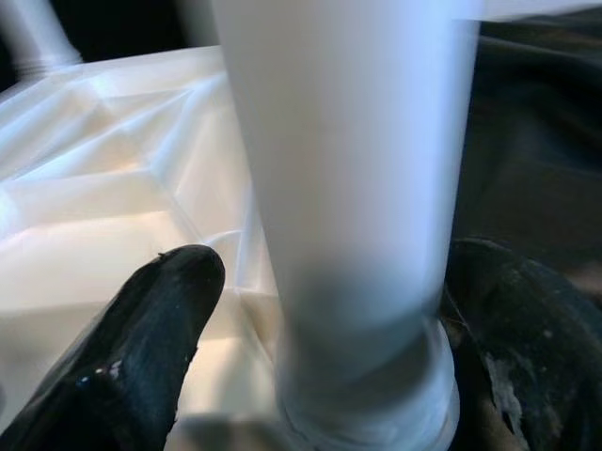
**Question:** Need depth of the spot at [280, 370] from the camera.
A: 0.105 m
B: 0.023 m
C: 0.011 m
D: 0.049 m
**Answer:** A

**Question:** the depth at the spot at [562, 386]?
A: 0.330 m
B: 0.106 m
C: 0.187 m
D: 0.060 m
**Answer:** D

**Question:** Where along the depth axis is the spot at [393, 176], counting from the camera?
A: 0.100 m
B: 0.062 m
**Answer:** B

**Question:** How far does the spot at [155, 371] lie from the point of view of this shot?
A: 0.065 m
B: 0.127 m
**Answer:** A

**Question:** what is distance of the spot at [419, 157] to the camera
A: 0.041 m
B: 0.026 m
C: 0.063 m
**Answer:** C

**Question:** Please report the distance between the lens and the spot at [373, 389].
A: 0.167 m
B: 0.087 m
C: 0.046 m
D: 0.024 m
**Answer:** B

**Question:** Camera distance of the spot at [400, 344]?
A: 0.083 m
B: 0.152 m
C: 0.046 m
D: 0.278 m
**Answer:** A

